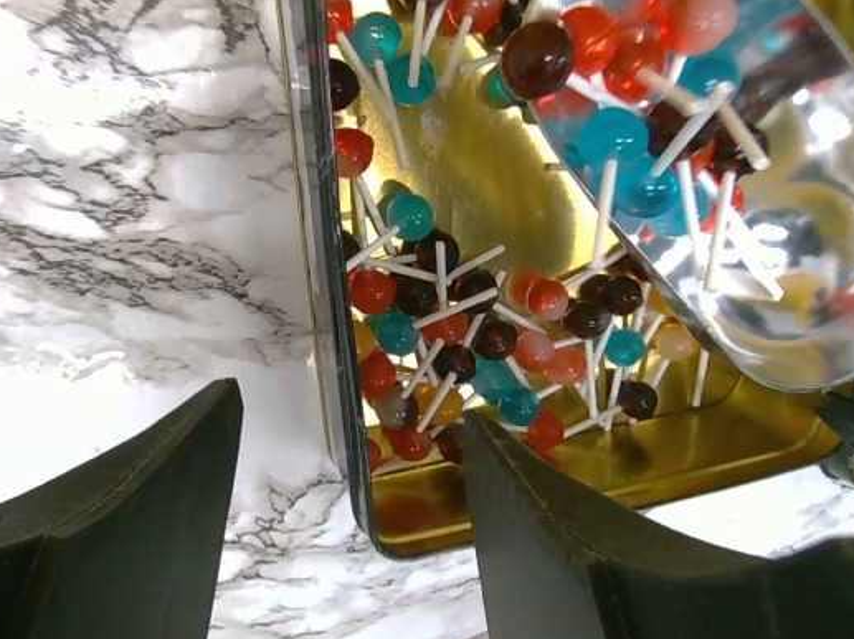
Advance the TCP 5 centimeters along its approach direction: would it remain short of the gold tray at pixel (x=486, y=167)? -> Yes.
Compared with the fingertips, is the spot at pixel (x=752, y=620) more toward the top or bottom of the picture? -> Bottom.
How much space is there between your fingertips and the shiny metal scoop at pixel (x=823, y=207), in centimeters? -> Roughly 12.2 centimeters.
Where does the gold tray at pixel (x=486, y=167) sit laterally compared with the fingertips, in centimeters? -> 4.2 centimeters right.
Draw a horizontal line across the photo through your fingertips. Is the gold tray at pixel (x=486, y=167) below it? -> No.
